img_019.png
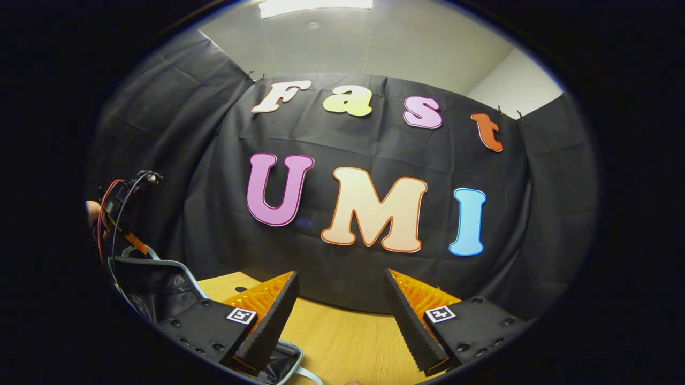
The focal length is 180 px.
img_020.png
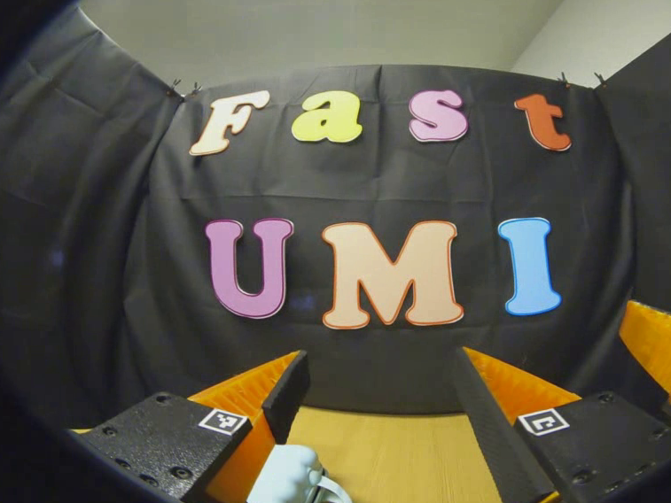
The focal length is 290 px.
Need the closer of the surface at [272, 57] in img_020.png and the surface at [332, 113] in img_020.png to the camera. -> The surface at [332, 113] in img_020.png.
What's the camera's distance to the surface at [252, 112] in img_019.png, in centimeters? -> Around 75.5 centimetres.
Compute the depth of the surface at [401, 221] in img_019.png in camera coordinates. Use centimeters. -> Around 57.2 centimetres.
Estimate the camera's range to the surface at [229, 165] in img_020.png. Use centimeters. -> Around 88.7 centimetres.
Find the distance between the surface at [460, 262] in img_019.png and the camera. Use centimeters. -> Around 50.0 centimetres.
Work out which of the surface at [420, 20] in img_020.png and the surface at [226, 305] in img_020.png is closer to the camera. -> The surface at [226, 305] in img_020.png.
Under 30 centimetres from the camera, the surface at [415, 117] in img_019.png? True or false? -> False.
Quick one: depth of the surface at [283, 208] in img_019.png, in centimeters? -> Around 58.6 centimetres.
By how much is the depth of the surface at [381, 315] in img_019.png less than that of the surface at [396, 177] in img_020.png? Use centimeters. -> 21.8 centimetres.
